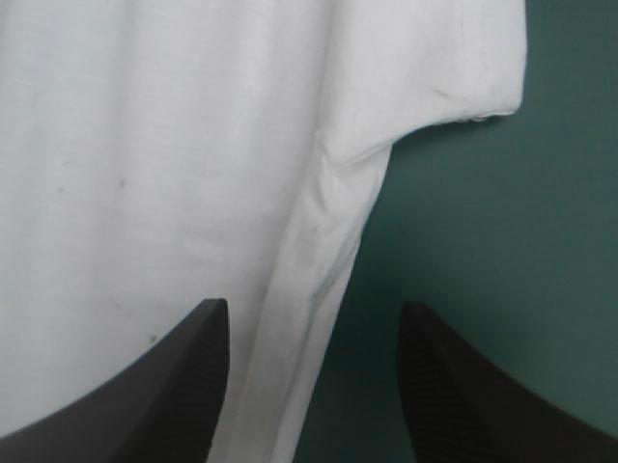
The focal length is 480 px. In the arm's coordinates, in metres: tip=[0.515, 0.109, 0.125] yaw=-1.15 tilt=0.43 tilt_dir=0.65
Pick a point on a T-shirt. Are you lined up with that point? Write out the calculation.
T-shirt: at (144, 144)
Spot straight below the gripper: (323, 310)
Offset right in the image ≈ -0.070 m
Offset up in the image ≈ 0.060 m
Image right, in the arm's axes = (cos(yaw), sin(yaw)) = (cos(-1.15), sin(-1.15)) = (0.408, -0.913)
Image up, in the arm's axes = (-sin(yaw), cos(yaw)) = (0.913, 0.408)
Move = offset right × image right + offset up × image up = -0.070 × (0.408, -0.913) + 0.060 × (0.913, 0.408) = (0.026, 0.088) m
Target = tip + move = (0.515, 0.109) + (0.026, 0.088) = (0.541, 0.197) m
Length of the move = √(0.026² + 0.088²) = 0.092 m
Lined up (within 0.02 m)? 0.092 ≥ 0.02, so no
